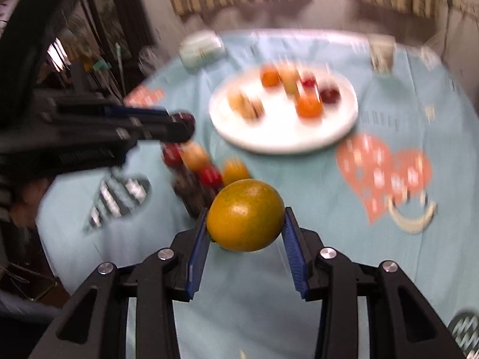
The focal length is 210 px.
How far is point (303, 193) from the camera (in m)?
0.259
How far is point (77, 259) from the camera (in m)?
0.237
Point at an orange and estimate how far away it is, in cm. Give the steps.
Position in the image: (246, 217)
Edges: (231, 250), (262, 181)
Span in pixels = √((262 − 231)² + (250 − 181)²) = 76 px
Physical span ≈ 3.7 cm
Depth = focal length × physical span / span in pixels = 210 × 3.7 / 76 = 10.2 cm
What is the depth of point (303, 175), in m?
0.274
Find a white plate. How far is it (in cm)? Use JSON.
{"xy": [278, 132], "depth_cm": 32.9}
